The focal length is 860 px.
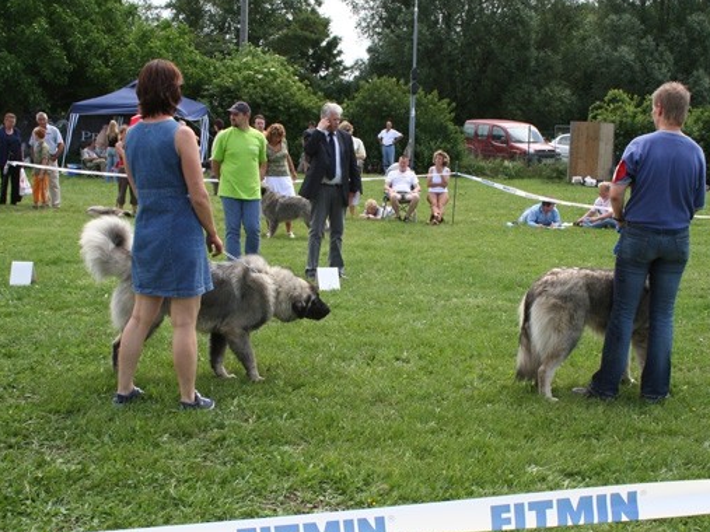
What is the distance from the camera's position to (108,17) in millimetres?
29951

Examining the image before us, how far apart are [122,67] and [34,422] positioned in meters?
26.2

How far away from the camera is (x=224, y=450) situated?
4.48 m

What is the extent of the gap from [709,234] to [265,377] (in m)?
11.0

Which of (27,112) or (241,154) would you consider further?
(27,112)

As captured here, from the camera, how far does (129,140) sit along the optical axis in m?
4.73

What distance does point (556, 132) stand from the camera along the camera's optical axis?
136 feet

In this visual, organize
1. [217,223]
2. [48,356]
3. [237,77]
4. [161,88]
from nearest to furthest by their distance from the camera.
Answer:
[161,88], [48,356], [217,223], [237,77]

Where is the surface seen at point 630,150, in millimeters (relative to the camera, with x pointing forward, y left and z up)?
(5261, -1678, 703)

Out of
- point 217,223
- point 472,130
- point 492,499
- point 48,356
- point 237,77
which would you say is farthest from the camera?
point 472,130

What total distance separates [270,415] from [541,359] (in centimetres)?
174

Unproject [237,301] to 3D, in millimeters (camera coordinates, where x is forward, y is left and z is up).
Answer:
(5664, 774, -235)

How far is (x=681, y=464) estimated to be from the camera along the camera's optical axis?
4.43 metres

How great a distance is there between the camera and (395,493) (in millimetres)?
3983

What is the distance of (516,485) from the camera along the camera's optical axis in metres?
4.12

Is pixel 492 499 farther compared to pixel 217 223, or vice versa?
pixel 217 223

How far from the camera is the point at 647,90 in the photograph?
1810 inches

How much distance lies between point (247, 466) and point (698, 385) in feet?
10.8

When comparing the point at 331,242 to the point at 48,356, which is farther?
the point at 331,242

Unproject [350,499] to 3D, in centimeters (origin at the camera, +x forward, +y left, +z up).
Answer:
(396, 2, -107)

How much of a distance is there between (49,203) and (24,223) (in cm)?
280

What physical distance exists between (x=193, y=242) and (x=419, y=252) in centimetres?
738

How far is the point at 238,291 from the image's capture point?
18.7 feet
